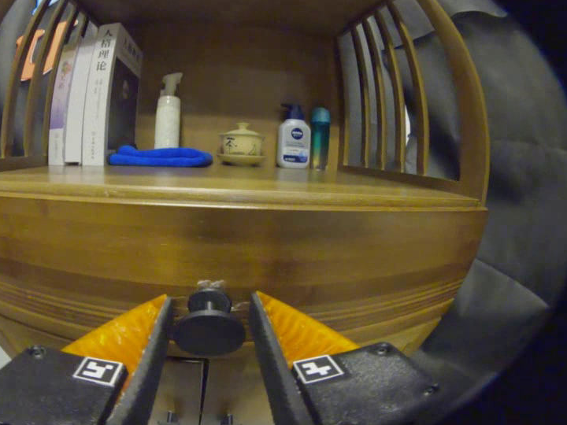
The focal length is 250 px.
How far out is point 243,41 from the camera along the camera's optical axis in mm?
410

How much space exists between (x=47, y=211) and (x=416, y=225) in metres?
0.26

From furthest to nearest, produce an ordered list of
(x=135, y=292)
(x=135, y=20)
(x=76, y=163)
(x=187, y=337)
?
(x=135, y=20) > (x=76, y=163) > (x=135, y=292) > (x=187, y=337)

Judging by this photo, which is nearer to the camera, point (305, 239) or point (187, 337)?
point (187, 337)

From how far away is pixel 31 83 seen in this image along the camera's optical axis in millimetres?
166

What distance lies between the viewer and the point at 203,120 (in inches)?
17.02

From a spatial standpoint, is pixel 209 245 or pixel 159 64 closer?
pixel 209 245

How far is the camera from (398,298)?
7.76 inches

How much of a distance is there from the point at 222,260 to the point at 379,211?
11.1cm

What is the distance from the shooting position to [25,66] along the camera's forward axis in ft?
0.47

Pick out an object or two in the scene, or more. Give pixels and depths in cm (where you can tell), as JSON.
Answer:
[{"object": "counter", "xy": [213, 186]}, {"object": "drawer knob", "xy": [209, 326], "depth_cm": 11.3}]

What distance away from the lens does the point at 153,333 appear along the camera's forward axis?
9.5 centimetres

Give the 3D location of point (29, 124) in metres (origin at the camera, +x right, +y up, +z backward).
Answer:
(-0.335, 0.139, -0.191)

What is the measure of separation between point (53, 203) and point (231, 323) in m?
0.13

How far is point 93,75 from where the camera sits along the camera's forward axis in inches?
9.01

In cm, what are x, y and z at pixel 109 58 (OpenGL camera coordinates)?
(-22.6, 25.4, -22.9)

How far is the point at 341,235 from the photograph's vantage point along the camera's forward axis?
0.17 metres

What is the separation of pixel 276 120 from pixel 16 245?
1.551 feet
